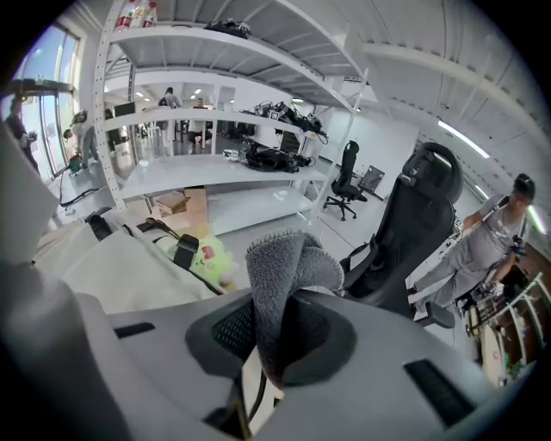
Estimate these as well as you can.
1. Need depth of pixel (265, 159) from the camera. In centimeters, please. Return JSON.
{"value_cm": 107.3}
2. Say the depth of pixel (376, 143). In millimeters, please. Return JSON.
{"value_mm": 3316}
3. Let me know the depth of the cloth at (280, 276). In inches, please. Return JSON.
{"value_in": 2.9}
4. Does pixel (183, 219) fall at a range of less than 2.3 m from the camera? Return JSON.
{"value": true}
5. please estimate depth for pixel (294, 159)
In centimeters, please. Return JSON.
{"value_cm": 133.1}
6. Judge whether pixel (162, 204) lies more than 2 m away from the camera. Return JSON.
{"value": false}
